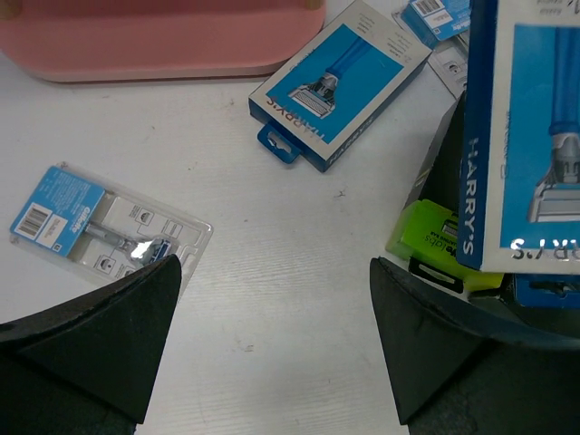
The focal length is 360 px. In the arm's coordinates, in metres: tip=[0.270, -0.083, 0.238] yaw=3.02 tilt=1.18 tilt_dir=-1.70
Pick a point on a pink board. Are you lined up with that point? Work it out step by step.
Pink board: at (61, 40)
Where the gripper would land if lowered straight down: (281, 302)
Offset right in the picture ≈ -0.262 m
Offset up in the picture ≈ 0.290 m
Picture right, in the arm's axes = (cos(yaw), sin(yaw)) = (cos(3.02), sin(3.02)) = (-0.993, 0.121)
Picture up, in the arm's axes = (-sin(yaw), cos(yaw)) = (-0.121, -0.993)
Move = offset right * picture right + offset up * picture up = -0.262 * (-0.993, 0.121) + 0.290 * (-0.121, -0.993) = (0.225, -0.320) m
New position = tip + move = (0.270, -0.083) + (0.225, -0.320) = (0.495, -0.403) m
Distance to move = sqrt(0.225^2 + (-0.320)^2) = 0.391 m
Lined up (within 0.02 m)? 0.391 >= 0.02, so no
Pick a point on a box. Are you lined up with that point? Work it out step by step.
Box: at (324, 97)
Where the gripper would land if lowered straight down: (281, 302)
Offset right in the picture ≈ 0.042 m
Offset up in the picture ≈ 0.214 m
Picture right, in the arm's axes = (cos(yaw), sin(yaw)) = (cos(3.02), sin(3.02)) = (-0.993, 0.121)
Picture up, in the arm's axes = (-sin(yaw), cos(yaw)) = (-0.121, -0.993)
Move = offset right * picture right + offset up * picture up = 0.042 * (-0.993, 0.121) + 0.214 * (-0.121, -0.993) = (-0.068, -0.207) m
New position = tip + move = (0.270, -0.083) + (-0.068, -0.207) = (0.202, -0.290) m
Distance to move = sqrt((-0.068)^2 + (-0.207)^2) = 0.218 m
Lined up (within 0.02 m)? 0.218 >= 0.02, so no
